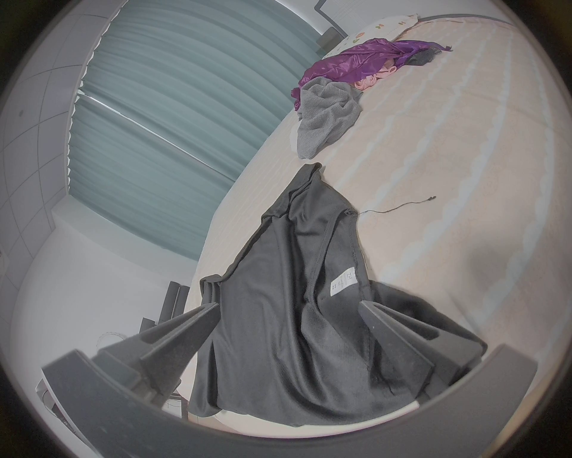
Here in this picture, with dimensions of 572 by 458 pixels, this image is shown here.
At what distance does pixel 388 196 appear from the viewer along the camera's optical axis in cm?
15.6

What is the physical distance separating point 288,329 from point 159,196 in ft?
6.98

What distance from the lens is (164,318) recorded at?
150.1 centimetres

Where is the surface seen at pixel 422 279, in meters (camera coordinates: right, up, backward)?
(0.114, -0.042, -0.099)

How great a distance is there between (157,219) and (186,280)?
102.2 cm

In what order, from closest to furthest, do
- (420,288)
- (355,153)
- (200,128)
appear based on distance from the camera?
(420,288)
(355,153)
(200,128)

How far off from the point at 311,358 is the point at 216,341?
283mm

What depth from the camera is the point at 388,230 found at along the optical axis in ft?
0.47

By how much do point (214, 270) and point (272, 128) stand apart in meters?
1.37

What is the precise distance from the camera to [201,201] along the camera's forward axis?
169.4 centimetres

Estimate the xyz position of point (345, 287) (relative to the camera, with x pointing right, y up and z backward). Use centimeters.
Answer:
(5.7, -5.6, -13.6)

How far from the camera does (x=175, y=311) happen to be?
168.0 cm

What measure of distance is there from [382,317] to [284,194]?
0.28 m

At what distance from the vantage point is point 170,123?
108.4cm

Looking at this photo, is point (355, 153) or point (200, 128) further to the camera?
point (200, 128)

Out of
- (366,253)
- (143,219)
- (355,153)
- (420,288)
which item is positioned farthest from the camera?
(143,219)

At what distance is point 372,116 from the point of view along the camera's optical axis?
22.9 cm

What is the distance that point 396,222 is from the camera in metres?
0.14

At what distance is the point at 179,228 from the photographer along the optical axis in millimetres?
1878

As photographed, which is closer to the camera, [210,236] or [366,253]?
[366,253]

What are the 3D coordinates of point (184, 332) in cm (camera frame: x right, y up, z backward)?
(-4.6, -4.6, -5.4)

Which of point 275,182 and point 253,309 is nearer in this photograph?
point 253,309

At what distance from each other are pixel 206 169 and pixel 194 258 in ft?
5.12
